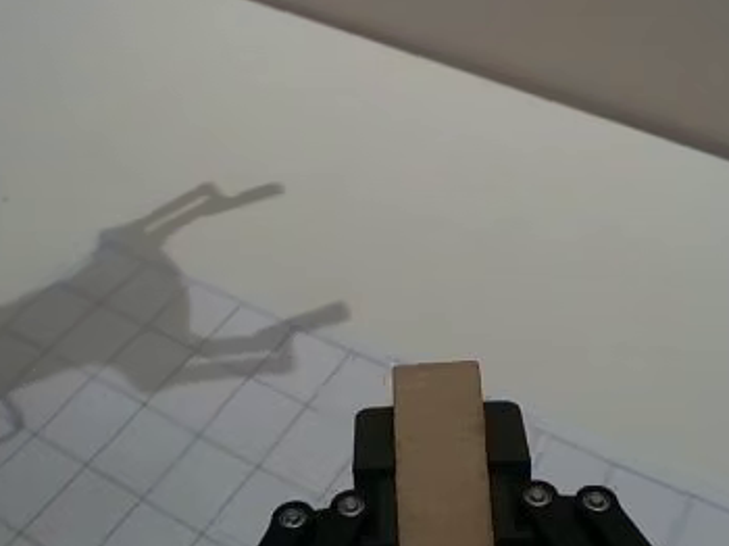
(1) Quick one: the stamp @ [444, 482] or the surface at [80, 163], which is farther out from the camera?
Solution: surface at [80, 163]
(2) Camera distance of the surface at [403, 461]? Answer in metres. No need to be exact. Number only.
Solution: 0.15
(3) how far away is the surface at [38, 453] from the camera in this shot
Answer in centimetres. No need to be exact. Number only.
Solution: 29
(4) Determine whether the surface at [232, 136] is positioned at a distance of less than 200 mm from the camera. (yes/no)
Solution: no
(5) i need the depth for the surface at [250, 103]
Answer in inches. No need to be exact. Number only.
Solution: 16
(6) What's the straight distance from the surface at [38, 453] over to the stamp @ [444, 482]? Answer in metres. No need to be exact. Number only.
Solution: 0.19
